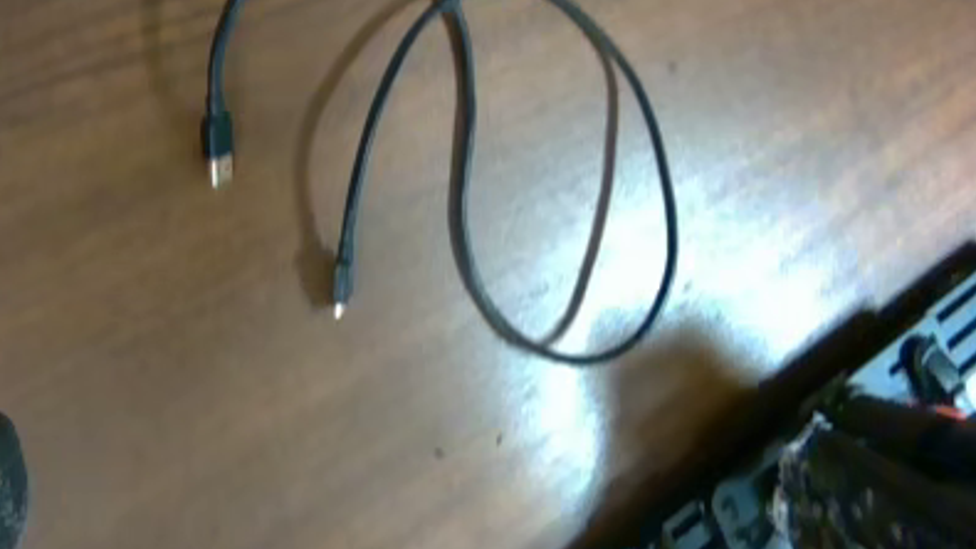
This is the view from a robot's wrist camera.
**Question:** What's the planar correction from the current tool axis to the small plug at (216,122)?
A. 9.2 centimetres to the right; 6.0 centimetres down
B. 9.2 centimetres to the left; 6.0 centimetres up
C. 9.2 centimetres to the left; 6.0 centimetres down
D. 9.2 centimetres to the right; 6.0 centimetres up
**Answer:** C. 9.2 centimetres to the left; 6.0 centimetres down

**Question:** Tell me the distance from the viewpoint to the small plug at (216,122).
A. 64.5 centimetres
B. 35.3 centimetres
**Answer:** B. 35.3 centimetres

